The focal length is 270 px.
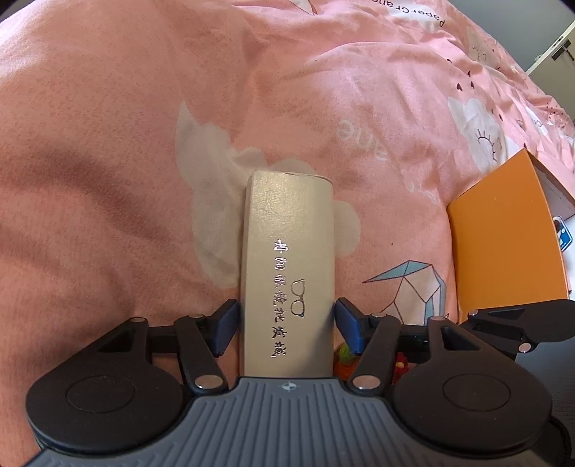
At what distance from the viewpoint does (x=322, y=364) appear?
0.438 ft

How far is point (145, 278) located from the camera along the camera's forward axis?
0.322 ft

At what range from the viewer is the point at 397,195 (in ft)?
0.643

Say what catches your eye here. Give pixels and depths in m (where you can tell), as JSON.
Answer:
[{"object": "pink bedspread", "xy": [144, 144], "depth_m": 0.095}, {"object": "cream glasses case", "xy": [288, 259]}, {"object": "orange box", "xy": [503, 244], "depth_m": 0.173}]

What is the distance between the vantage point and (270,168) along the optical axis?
0.595ft

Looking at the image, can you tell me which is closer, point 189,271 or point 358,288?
point 189,271

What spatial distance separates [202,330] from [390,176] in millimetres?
172

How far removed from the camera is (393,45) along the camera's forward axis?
0.852 ft

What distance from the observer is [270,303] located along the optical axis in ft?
0.445

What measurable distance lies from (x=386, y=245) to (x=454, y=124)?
20.5cm

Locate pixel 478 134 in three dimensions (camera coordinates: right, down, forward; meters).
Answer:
(0.259, -0.145, 0.279)

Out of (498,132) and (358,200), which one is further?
(498,132)

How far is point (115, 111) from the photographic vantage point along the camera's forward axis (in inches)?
3.15

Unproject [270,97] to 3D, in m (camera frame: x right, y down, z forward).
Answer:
(-0.015, -0.116, 0.197)

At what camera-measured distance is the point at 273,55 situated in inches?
8.44

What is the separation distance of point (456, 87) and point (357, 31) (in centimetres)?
16.1

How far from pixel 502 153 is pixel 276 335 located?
1.389ft

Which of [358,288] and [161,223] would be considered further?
[358,288]
